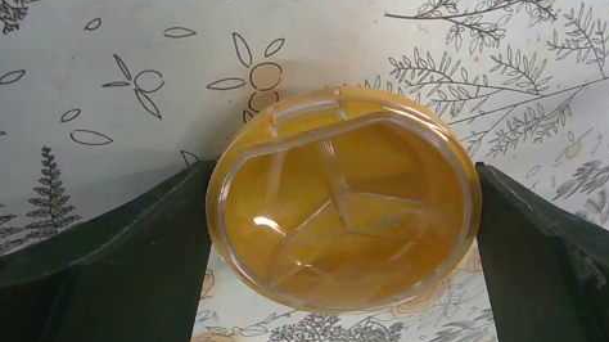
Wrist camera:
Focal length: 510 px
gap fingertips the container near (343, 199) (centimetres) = 0.8
